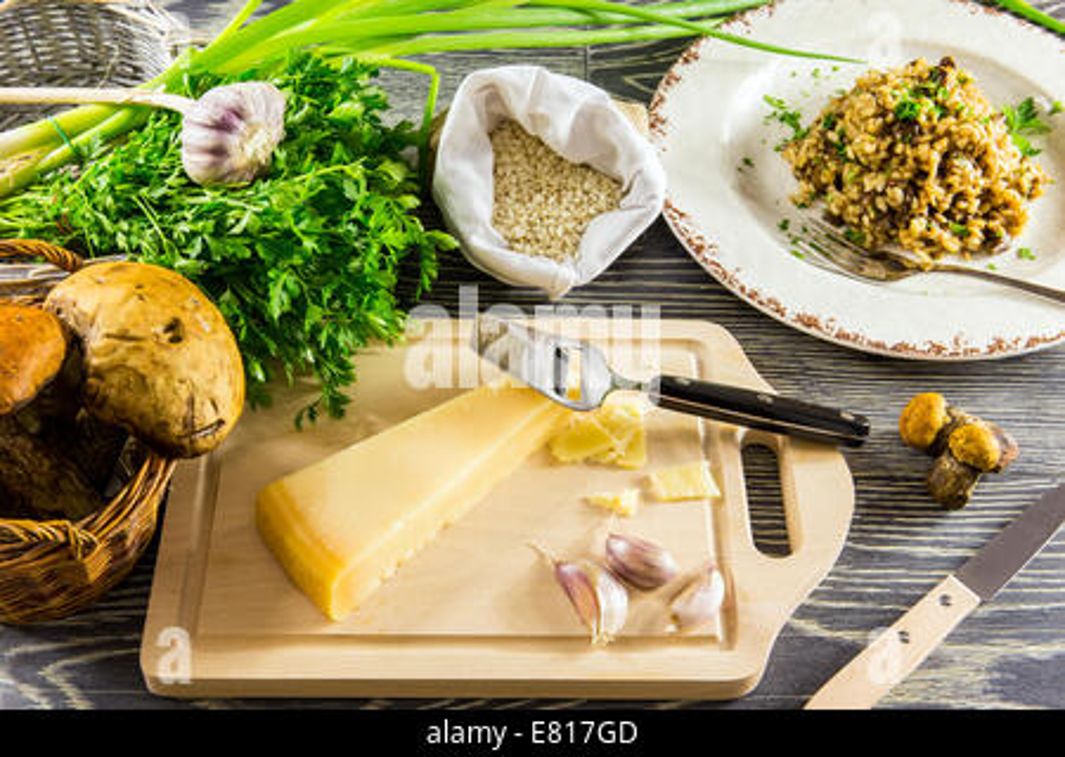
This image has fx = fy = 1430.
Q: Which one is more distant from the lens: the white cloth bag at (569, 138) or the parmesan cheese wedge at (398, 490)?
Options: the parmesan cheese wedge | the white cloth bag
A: the white cloth bag
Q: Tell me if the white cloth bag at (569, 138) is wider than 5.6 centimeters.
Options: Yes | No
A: Yes
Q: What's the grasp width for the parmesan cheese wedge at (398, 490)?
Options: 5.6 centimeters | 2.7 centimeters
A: 5.6 centimeters
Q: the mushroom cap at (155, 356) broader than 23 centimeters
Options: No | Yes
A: No
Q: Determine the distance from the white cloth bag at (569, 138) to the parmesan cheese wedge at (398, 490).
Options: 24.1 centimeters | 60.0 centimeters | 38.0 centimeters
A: 24.1 centimeters
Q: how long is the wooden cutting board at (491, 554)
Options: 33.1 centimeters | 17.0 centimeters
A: 33.1 centimeters
